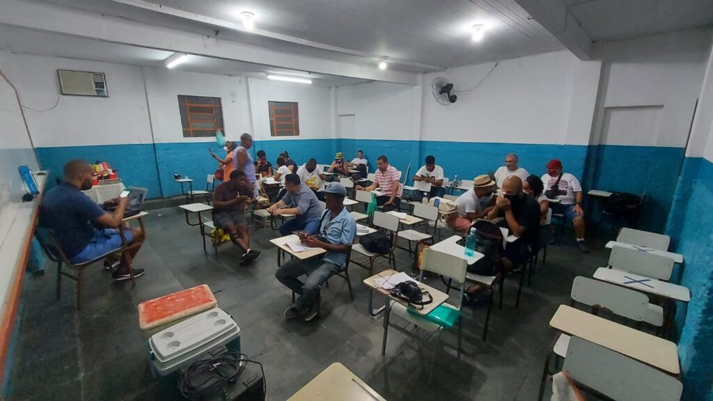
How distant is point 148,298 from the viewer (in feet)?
10.6

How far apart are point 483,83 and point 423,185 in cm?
264

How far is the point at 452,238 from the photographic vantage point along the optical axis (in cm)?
312

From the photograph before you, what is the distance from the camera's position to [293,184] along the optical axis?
153 inches

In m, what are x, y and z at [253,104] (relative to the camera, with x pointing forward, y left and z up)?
(8.16, 2.96, 2.76)

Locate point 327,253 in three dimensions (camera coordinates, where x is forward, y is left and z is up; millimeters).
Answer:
(2984, 303, -551)

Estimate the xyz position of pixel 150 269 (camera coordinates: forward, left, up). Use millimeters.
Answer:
(3900, 2818, -939)

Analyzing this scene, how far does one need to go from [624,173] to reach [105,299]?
7.83 metres

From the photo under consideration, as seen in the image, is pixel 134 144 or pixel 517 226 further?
pixel 134 144

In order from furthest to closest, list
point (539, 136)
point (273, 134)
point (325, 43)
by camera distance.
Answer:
point (273, 134) > point (539, 136) > point (325, 43)

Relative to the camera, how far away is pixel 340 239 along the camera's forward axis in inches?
116

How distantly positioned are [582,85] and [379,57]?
11.8 ft

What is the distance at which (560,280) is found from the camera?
3682mm

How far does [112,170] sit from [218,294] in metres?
5.21

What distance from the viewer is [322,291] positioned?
3.41 meters

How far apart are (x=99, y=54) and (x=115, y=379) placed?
613cm

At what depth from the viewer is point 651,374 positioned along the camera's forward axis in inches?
51.9

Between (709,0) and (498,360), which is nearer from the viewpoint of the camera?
(498,360)

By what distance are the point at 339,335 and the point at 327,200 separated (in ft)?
4.33

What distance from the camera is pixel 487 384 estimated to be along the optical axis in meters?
2.16

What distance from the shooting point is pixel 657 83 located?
442 centimetres

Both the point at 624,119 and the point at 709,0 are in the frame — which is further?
the point at 624,119

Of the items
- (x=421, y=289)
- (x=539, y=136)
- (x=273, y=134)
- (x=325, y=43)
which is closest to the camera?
(x=421, y=289)
